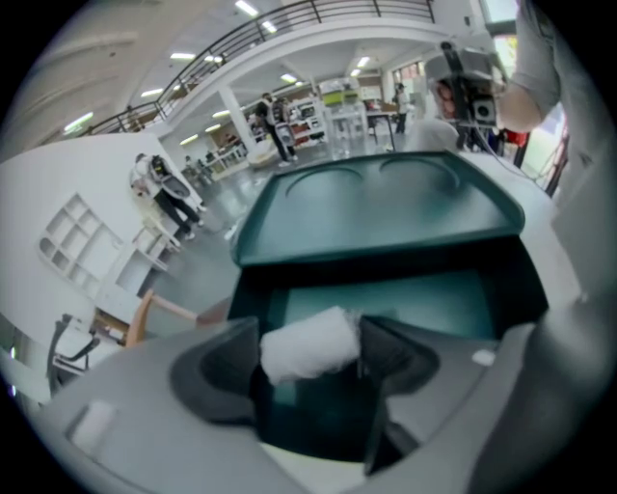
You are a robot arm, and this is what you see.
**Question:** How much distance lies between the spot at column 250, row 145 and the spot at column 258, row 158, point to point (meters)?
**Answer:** Roughly 0.54 metres

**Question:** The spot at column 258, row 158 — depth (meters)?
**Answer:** Roughly 3.35 metres

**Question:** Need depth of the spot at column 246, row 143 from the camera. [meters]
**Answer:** Roughly 3.26 metres

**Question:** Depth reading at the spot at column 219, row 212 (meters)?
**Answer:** Roughly 2.31 metres

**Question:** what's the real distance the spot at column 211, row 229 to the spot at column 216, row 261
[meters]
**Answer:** Roughly 0.87 metres

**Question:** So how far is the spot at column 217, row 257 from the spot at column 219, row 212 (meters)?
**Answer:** Roughly 1.23 metres

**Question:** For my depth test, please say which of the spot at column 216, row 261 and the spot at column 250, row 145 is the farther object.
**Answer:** The spot at column 250, row 145

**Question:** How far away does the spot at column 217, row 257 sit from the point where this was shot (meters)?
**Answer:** Roughly 1.49 metres

